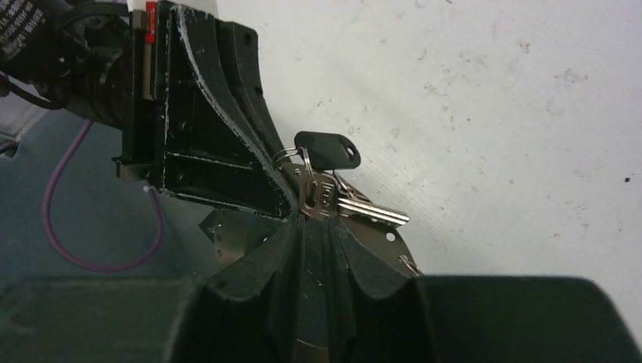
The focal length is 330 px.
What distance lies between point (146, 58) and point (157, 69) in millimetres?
10

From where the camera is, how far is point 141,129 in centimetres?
17.9

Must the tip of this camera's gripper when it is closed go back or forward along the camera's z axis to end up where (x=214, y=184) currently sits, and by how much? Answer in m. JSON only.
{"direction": "forward", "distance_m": 0.033}

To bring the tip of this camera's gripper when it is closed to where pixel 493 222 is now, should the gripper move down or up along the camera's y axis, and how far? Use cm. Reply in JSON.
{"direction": "down", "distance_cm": 3.2}

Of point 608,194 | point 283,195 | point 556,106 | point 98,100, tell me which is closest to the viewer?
point 283,195

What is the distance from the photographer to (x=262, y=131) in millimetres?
178

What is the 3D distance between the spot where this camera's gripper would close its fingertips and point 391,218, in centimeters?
3.5

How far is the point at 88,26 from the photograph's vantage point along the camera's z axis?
0.24 m

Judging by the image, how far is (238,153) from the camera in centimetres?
17.3

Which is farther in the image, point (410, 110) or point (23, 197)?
point (23, 197)

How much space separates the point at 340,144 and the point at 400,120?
0.979 feet

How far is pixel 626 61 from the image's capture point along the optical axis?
40.7 cm

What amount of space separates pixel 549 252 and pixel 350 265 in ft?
1.28

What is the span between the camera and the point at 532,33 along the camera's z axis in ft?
1.43

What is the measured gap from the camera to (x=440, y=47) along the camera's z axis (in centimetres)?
45.5

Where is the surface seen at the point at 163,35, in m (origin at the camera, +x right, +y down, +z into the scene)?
(-0.077, -0.073, 0.163)

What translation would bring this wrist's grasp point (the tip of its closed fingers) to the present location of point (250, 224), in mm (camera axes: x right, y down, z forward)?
(-38, 8, 50)

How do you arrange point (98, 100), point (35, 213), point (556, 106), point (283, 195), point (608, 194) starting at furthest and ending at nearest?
1. point (35, 213)
2. point (556, 106)
3. point (608, 194)
4. point (98, 100)
5. point (283, 195)

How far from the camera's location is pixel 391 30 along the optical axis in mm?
475

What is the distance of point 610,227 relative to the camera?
36.9 cm

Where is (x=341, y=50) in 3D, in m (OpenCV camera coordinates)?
(0.034, -0.193, 0.483)

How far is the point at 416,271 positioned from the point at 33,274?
1.968ft

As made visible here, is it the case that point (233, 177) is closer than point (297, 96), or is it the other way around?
point (233, 177)

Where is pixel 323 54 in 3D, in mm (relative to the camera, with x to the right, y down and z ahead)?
(7, -189, 487)

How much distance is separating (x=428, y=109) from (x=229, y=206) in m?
0.34

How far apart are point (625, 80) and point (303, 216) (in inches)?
18.80

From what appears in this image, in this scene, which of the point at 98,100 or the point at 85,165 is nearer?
the point at 98,100
